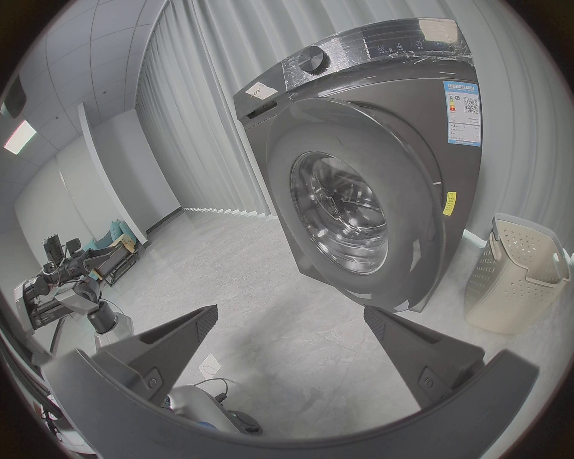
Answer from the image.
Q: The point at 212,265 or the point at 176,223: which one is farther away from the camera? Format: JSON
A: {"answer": "point at 176,223"}
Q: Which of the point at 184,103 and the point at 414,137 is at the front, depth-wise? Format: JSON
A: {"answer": "point at 414,137"}
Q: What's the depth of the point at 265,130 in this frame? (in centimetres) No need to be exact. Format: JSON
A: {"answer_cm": 40}
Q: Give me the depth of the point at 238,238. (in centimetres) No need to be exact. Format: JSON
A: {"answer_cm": 138}
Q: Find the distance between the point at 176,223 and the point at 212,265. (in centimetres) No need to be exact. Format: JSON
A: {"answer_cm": 214}
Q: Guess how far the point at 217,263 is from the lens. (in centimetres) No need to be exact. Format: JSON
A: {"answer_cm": 115}
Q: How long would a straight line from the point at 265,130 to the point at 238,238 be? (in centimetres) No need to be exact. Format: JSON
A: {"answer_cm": 111}
